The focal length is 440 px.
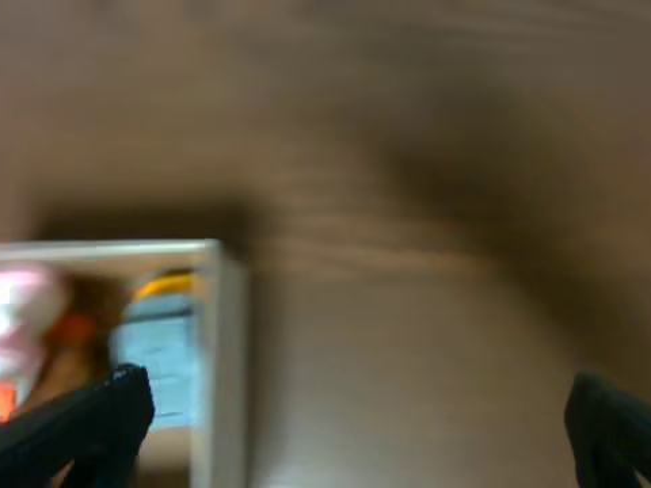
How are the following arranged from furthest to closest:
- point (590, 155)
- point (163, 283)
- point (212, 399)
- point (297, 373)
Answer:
point (590, 155) > point (297, 373) > point (163, 283) > point (212, 399)

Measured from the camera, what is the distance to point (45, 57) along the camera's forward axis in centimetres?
40.1

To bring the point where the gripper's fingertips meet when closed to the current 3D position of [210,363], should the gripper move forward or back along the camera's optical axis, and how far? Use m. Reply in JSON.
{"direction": "forward", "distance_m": 0.161}

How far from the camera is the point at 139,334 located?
269mm

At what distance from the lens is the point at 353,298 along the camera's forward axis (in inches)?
13.41

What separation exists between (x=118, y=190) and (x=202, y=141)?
0.258 ft

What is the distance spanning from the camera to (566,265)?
33.8cm

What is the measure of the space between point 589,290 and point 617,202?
0.264 feet

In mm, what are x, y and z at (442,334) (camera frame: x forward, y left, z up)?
(331, -90, -69)

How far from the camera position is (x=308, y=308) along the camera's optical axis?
0.340 m

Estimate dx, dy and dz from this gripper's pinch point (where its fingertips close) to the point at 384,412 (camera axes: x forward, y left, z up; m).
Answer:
(0.226, -0.038, -0.089)

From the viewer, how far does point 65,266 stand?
0.283 m

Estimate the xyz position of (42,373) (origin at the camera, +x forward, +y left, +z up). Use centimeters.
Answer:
(27.6, 17.1, -7.8)

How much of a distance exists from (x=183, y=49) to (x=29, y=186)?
17.3 centimetres

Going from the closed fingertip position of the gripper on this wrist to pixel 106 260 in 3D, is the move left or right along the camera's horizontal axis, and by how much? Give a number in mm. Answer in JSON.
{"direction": "left", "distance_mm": 139}

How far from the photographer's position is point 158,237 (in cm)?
35.8

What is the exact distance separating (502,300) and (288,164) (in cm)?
20.4

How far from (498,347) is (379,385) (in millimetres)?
95

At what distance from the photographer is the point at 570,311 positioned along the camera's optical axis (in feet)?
1.083

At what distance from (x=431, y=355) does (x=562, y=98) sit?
251 millimetres

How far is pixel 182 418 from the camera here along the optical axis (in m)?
0.263

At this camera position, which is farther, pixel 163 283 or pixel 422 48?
pixel 422 48

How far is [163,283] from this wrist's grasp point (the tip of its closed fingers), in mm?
237

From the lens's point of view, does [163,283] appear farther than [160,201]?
No

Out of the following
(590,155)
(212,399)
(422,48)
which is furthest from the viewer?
(422,48)

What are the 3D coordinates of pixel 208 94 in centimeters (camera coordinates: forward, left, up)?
(38.6, 10.1, 13.0)

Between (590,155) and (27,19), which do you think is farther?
(27,19)
